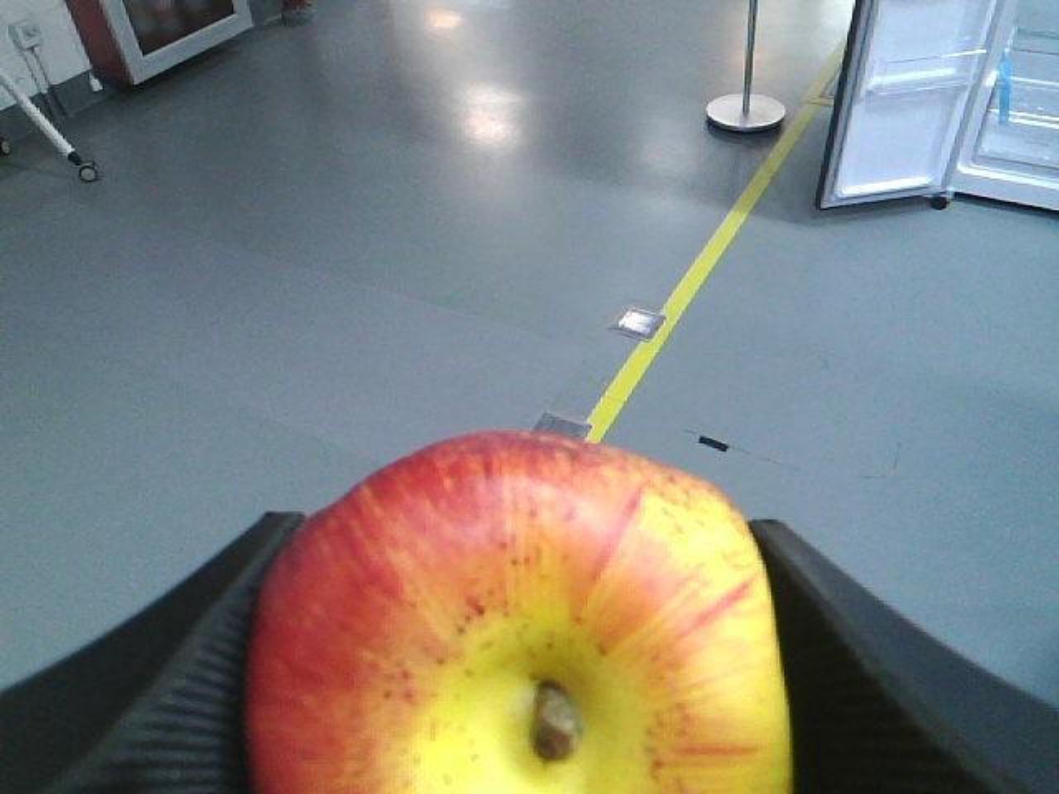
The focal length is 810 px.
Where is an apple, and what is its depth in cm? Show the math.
Location: (523, 612)
Edge pixels: (255, 612), (771, 612)
Apparent size = 771 − 255 = 516 px
Actual size ≈ 6.1 cm
Depth = focal length × actual size / apparent size = 810 × 6.1 / 516 = 9.6 cm
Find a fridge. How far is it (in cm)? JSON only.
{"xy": [947, 98], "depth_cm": 215.9}
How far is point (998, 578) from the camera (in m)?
1.461
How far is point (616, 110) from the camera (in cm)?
305.8
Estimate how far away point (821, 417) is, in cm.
177.8
